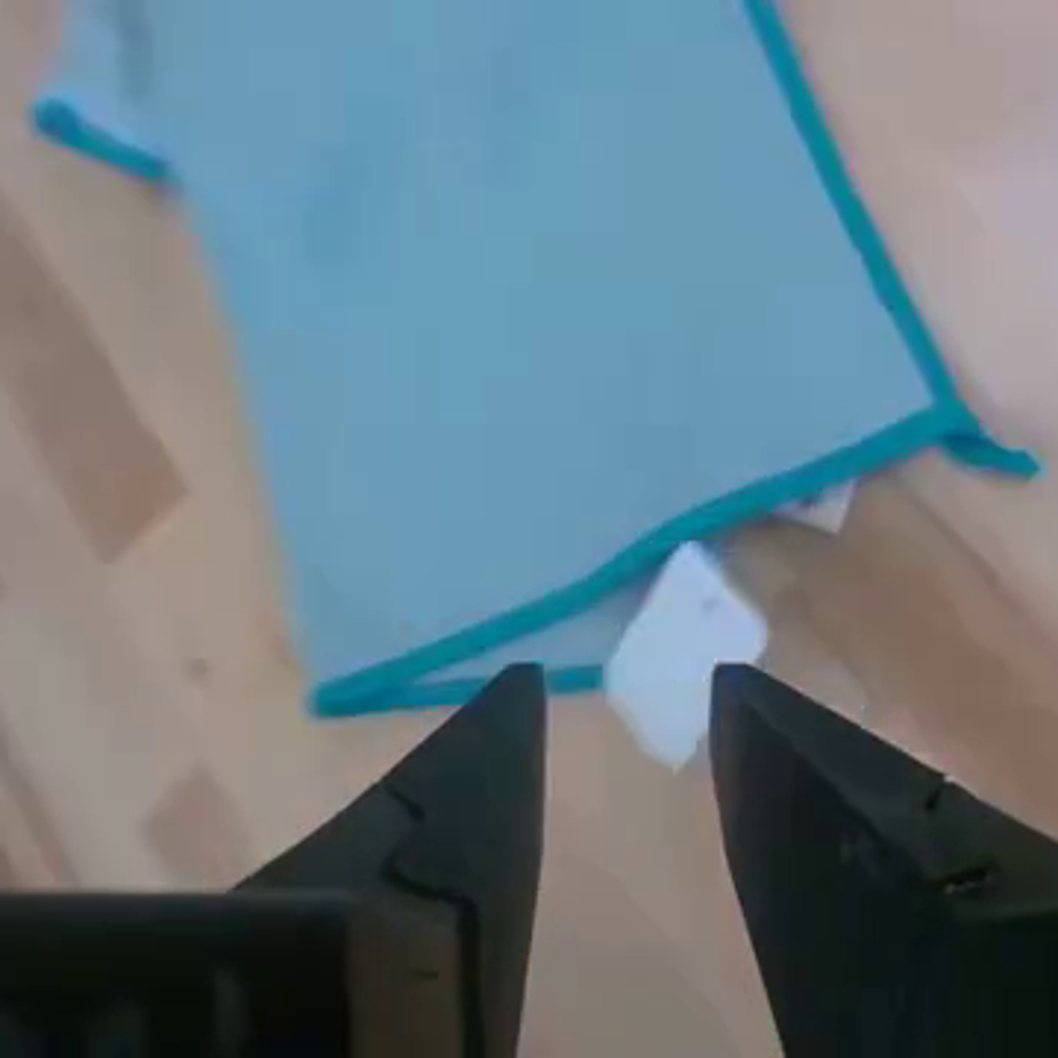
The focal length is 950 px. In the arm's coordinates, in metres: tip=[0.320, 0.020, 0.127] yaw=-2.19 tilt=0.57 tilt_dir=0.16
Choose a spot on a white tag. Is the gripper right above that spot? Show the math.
White tag: pixel (697, 627)
Where the gripper would land: (807, 629)
Gap right in the image ≈ -0.023 m
Gap up in the image ≈ 0.001 m
Image right, in the arm's axes = (cos(yaw), sin(yaw)) = (cos(-2.19), sin(-2.19)) = (-0.580, -0.814)
Image up, in the arm's axes = (-sin(yaw), cos(yaw)) = (0.814, -0.580)
Move = gap right * image right + gap up * image up = -0.023 * (-0.580, -0.814) + 0.001 * (0.814, -0.580) = (0.014, 0.018) m
Target = tip + move = (0.320, 0.020) + (0.014, 0.018) = (0.334, 0.038) m
Length of the move = sqrt(0.014^2 + 0.018^2) = 0.023 m
Lined up (within 0.02 m)? 0.023 >= 0.02, so no
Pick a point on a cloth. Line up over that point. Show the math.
Cloth: pixel (586, 351)
Where the gripper would land: (807, 629)
Gap right in the image ≈ -0.057 m
Gap up in the image ≈ 0.073 m
Image right, in the arm's axes = (cos(yaw), sin(yaw)) = (cos(-2.19), sin(-2.19)) = (-0.580, -0.814)
Image up, in the arm's axes = (-sin(yaw), cos(yaw)) = (0.814, -0.580)
Move = gap right * image right + gap up * image up = -0.057 * (-0.580, -0.814) + 0.073 * (0.814, -0.580) = (0.092, 0.004) m
Target = tip + move = (0.320, 0.020) + (0.092, 0.004) = (0.412, 0.024) m
Length of the move = sqrt(0.092^2 + 0.004^2) = 0.092 m
Lined up before moving (within 0.02 m)? 0.092 >= 0.02, so no
